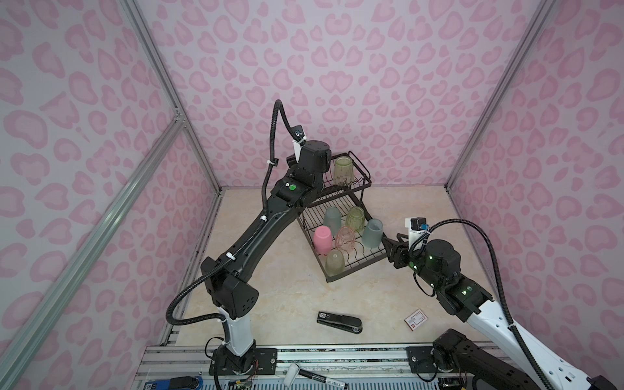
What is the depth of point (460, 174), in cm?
118.2
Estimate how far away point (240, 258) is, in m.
0.465
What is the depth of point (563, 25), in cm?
67.3
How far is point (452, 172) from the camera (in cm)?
120.1
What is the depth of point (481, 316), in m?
0.493
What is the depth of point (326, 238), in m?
0.897
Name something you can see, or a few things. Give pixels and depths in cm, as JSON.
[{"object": "opaque pink cup", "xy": [322, 235], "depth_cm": 89.5}, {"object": "yellow-green cup", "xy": [343, 165], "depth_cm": 91.2}, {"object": "clear pink plastic cup", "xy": [344, 237], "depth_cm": 97.0}, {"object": "yellow-green cup front", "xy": [335, 259], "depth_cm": 85.3}, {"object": "yellow-green clear cup", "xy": [354, 218], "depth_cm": 96.8}, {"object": "black wire dish rack", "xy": [345, 236], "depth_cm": 96.7}]
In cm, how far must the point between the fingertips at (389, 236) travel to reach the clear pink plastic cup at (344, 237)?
25.1
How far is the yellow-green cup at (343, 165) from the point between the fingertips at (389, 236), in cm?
32.0
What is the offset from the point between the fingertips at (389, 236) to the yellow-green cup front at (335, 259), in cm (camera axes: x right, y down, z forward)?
-16.3, 9.2, 10.2
